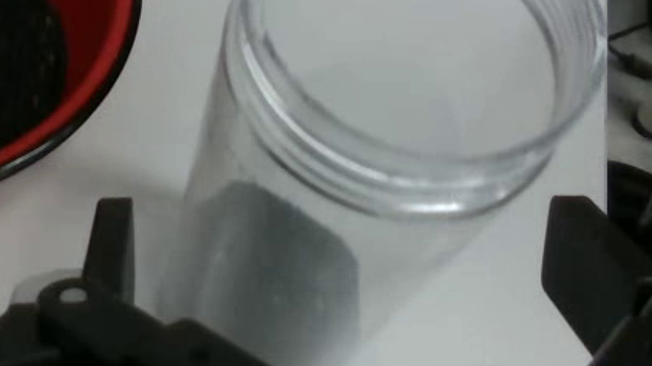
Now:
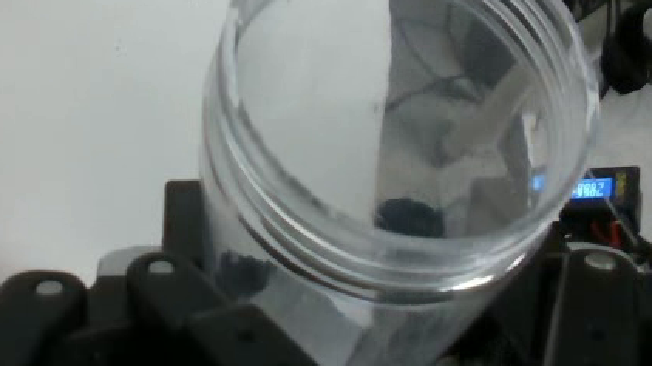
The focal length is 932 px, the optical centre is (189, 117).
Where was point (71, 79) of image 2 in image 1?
out of view
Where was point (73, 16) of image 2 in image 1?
out of view
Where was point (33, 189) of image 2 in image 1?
[201, 53]
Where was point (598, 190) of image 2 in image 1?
out of view
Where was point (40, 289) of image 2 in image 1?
on the gripper
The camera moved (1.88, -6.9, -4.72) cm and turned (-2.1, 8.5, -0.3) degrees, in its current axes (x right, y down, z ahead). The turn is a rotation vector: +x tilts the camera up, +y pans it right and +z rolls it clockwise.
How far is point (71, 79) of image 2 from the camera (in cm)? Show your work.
Match in image 1: out of view, so can't triangulate
Estimated depth ≈ 43.2 cm
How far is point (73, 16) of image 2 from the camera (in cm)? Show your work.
Match in image 1: out of view, so can't triangulate
Estimated depth ≈ 44.7 cm
